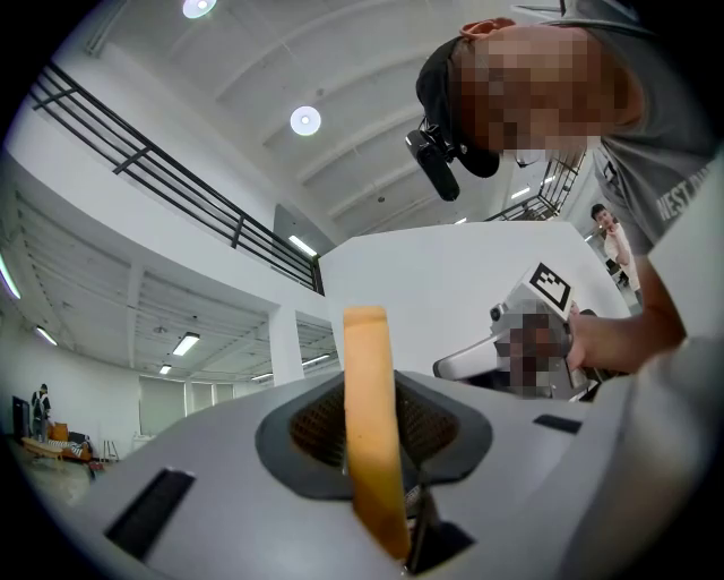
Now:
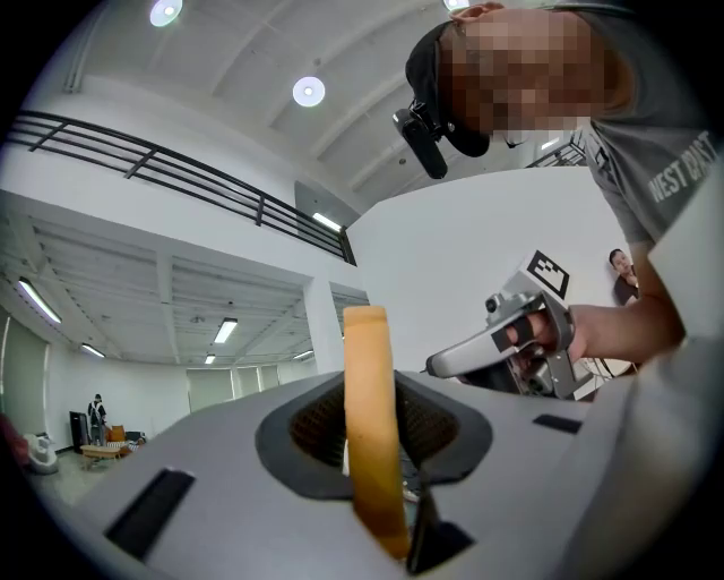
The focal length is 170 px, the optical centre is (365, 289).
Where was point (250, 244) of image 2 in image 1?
[224, 266]
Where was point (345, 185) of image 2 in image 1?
[325, 213]
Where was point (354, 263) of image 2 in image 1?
[322, 293]
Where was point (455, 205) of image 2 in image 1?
[421, 250]
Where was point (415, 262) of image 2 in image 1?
[379, 299]
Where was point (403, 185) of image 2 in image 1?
[378, 221]
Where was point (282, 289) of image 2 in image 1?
[248, 311]
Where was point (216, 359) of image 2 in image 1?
[171, 370]
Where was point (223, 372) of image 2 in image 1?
[177, 384]
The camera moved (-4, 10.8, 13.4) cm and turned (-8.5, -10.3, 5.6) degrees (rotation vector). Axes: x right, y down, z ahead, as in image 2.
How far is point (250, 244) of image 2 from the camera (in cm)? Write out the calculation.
Match in image 1: (224, 266)
Lens distortion: too large to triangulate
Estimated depth ≈ 134.4 cm
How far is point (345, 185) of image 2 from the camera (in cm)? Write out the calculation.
Match in image 1: (325, 213)
Lens distortion: too large to triangulate
Estimated depth ≈ 467.2 cm
